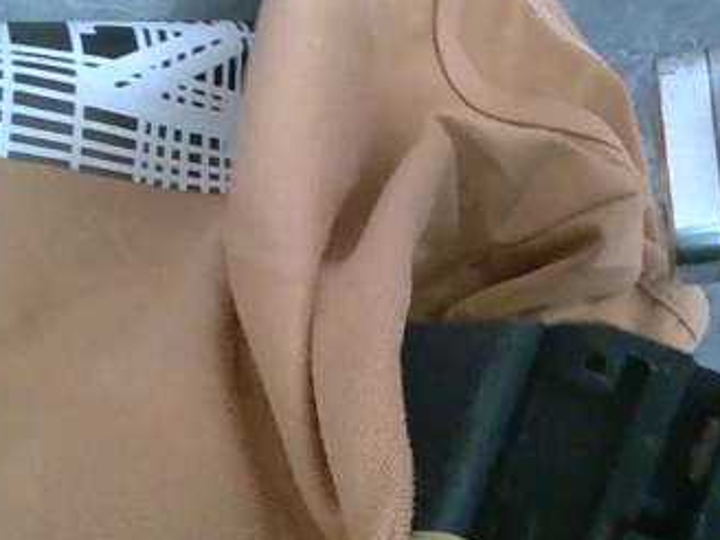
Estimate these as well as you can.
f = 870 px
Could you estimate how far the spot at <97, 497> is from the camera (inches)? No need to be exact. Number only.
6
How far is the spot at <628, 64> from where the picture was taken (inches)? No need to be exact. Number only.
11
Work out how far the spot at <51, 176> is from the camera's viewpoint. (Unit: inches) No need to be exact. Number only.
7
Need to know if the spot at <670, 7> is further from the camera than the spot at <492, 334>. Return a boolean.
true
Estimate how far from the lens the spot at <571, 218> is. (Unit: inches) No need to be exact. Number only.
7
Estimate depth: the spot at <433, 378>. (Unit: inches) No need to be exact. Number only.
5
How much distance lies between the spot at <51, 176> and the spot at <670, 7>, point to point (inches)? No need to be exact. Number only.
9
